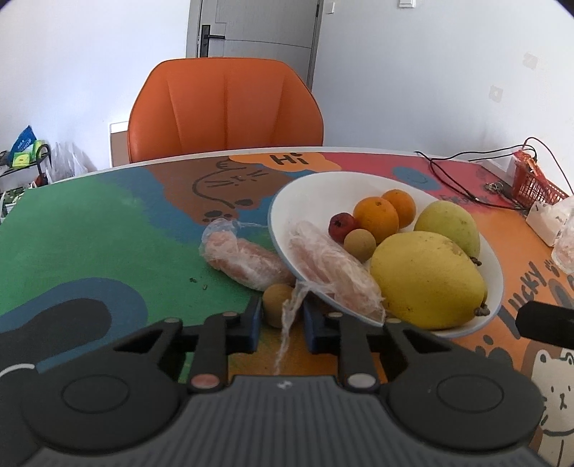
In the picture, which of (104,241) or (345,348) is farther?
(104,241)

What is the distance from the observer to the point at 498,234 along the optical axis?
0.30 metres

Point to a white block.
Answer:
[543,219]

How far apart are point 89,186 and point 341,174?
0.32 m

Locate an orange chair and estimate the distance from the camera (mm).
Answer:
[225, 107], 600 mm

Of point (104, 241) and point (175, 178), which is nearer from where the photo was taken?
point (104, 241)

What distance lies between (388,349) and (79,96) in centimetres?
190.5

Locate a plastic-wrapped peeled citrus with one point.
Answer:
(333, 266)

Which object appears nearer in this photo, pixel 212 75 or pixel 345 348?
pixel 345 348

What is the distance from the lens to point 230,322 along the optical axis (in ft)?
0.33

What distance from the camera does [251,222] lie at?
25.0 centimetres

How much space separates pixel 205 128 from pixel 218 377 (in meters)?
0.63

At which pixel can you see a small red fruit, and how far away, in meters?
(342, 224), 0.215 meters

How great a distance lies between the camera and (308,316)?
11.6 cm

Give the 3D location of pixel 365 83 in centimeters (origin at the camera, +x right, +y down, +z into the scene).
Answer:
(43.2, -82.3, 119.1)

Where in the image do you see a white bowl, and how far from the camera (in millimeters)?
(358, 179), 268 millimeters

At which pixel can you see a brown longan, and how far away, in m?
[360, 244], 0.195 m

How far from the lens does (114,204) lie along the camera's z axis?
0.25 meters

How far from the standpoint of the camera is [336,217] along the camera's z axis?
0.22 metres

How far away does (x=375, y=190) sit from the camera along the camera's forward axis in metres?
0.27

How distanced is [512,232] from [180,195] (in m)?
0.48

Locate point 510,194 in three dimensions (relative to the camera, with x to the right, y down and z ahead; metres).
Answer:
(0.511, -0.101, 0.432)

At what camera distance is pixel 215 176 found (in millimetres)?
322
